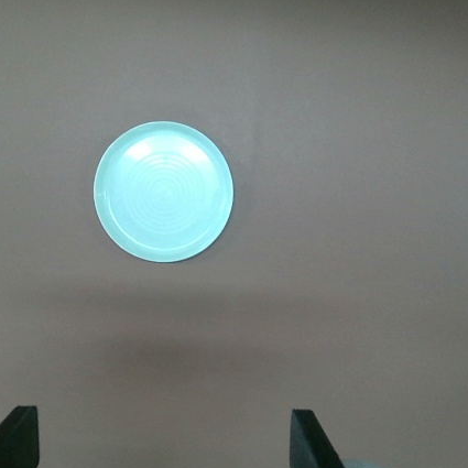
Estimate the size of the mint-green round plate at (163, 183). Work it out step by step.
Physical size ≈ 18.8 cm
Edge pixels: (163, 121), (163, 261)
Apparent size = 261 − 121 = 140 px
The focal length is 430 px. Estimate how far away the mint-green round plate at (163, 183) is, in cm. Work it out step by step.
Distance from the camera = focal length × physical size / apparent size = 430 × 18.8 / 140 = 57.7 cm
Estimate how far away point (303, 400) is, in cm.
61.9
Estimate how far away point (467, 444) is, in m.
0.625
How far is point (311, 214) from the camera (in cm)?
58.6
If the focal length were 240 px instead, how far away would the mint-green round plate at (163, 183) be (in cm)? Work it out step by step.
Distance from the camera = focal length × physical size / apparent size = 240 × 18.8 / 140 = 32.2 cm
